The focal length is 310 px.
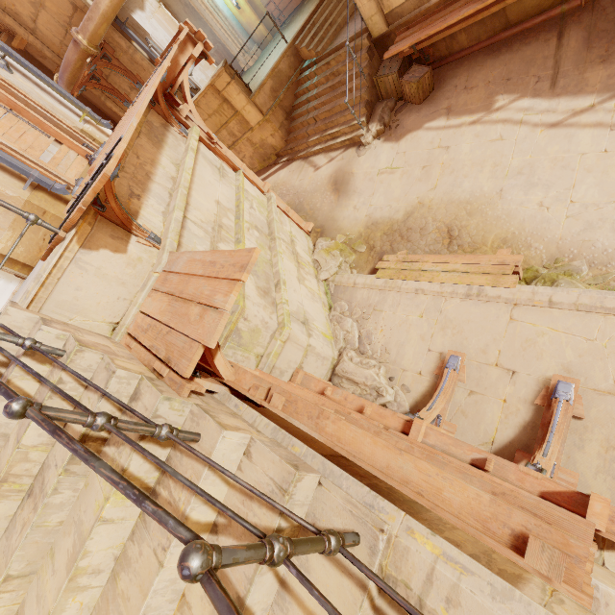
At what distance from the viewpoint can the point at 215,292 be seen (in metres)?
2.62

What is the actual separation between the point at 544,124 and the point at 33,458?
957 cm

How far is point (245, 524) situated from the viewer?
1.25 m

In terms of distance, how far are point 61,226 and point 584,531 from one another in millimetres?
5035

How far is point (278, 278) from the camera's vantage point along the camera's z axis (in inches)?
233

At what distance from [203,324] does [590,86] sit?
28.7 feet

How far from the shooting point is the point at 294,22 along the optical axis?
35.6ft

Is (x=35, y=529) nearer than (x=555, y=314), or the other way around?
(x=35, y=529)

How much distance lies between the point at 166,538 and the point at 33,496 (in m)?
1.29

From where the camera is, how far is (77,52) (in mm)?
8930

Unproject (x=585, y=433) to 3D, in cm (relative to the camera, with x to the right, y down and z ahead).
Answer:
(343, 156, 379)

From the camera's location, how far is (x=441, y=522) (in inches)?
72.7

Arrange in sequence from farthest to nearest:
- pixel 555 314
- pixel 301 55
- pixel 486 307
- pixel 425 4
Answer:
pixel 301 55 → pixel 425 4 → pixel 486 307 → pixel 555 314

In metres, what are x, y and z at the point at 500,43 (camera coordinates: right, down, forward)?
(4.59, -6.29, 7.33)

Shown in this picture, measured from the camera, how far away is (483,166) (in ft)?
22.4

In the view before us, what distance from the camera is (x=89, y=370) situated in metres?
2.60

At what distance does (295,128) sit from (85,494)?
11777 mm

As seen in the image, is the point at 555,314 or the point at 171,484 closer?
the point at 171,484

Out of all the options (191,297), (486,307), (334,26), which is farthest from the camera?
(334,26)

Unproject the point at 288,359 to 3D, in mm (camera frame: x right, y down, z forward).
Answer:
(-340, 950, 5578)

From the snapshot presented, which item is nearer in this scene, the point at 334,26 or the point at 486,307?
the point at 486,307

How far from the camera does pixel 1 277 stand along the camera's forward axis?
18.6 ft

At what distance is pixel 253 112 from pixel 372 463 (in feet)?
38.5
